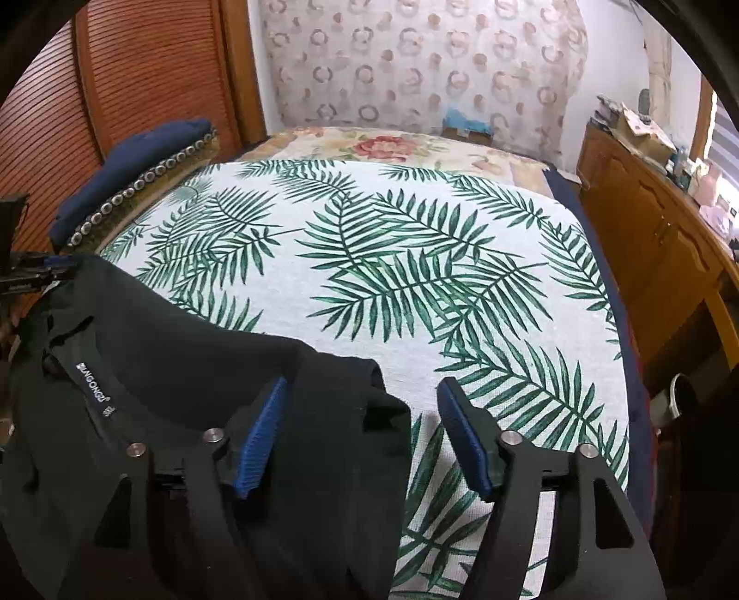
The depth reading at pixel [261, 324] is 17.2 cm.
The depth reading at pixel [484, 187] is 27.1 cm.
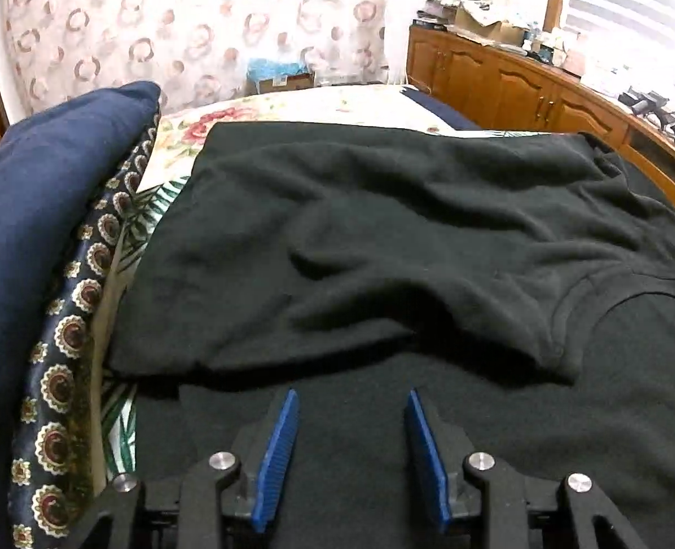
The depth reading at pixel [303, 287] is 14.1 cm.
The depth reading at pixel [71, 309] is 8.7 cm.
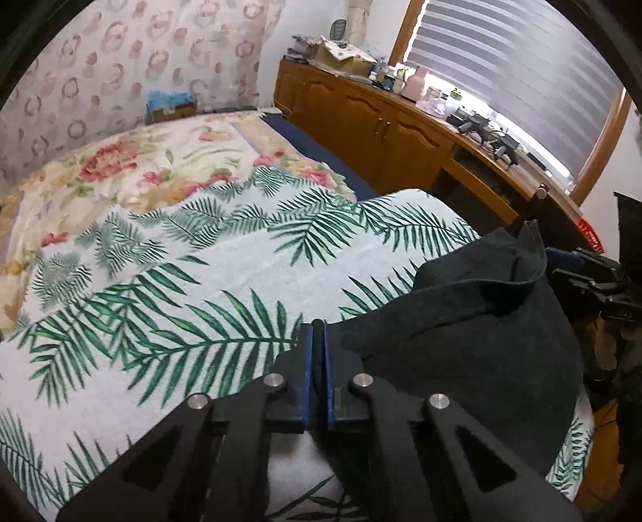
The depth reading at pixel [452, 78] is 104.0 cm.
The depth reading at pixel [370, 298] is 16.3 cm.
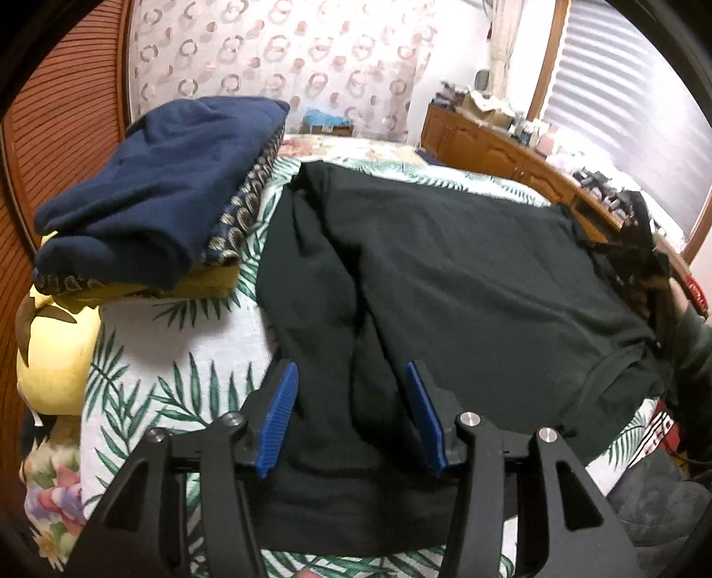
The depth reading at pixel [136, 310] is 14.4 cm.
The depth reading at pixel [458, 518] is 4.3 cm.
